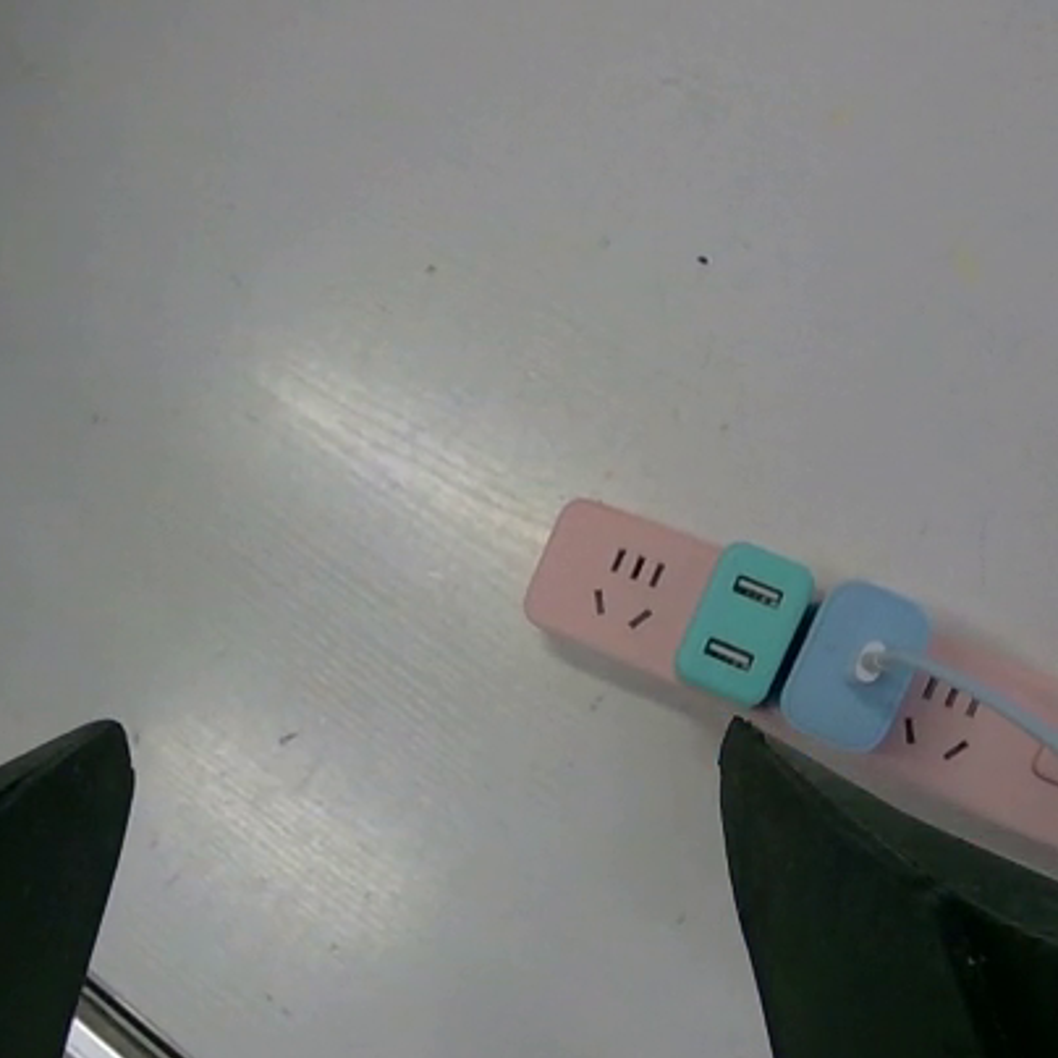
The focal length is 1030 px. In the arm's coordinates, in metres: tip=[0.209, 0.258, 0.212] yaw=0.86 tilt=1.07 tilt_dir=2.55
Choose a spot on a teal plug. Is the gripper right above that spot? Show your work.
Teal plug: pixel (758, 601)
Where the gripper would land: (577, 786)
Error right in the picture: about 0.057 m
Error up in the picture: about 0.046 m
Picture right, in the arm's axes = (cos(yaw), sin(yaw)) = (cos(0.86), sin(0.86)) = (0.652, 0.758)
Picture up, in the arm's axes = (-sin(yaw), cos(yaw)) = (-0.758, 0.652)
Move = error right * picture right + error up * picture up = 0.057 * (0.652, 0.758) + 0.046 * (-0.758, 0.652) = (0.002, 0.073) m
Target = tip + move = (0.209, 0.258) + (0.002, 0.073) = (0.211, 0.331) m
Distance to move = sqrt(0.002^2 + 0.073^2) = 0.073 m
Lined up (within 0.02 m)? 0.073 >= 0.02, so no
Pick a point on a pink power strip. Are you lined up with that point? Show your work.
Pink power strip: pixel (619, 587)
Where the gripper would land: (577, 786)
Error right in the picture: about 0.018 m
Error up in the picture: about 0.060 m
Picture right, in the arm's axes = (cos(yaw), sin(yaw)) = (cos(0.86), sin(0.86)) = (0.652, 0.758)
Picture up, in the arm's axes = (-sin(yaw), cos(yaw)) = (-0.758, 0.652)
Move = error right * picture right + error up * picture up = 0.018 * (0.652, 0.758) + 0.060 * (-0.758, 0.652) = (-0.034, 0.053) m
Target = tip + move = (0.209, 0.258) + (-0.034, 0.053) = (0.175, 0.311) m
Distance to move = sqrt((-0.034)^2 + 0.053^2) = 0.063 m
Lined up (within 0.02 m)? 0.063 >= 0.02, so no
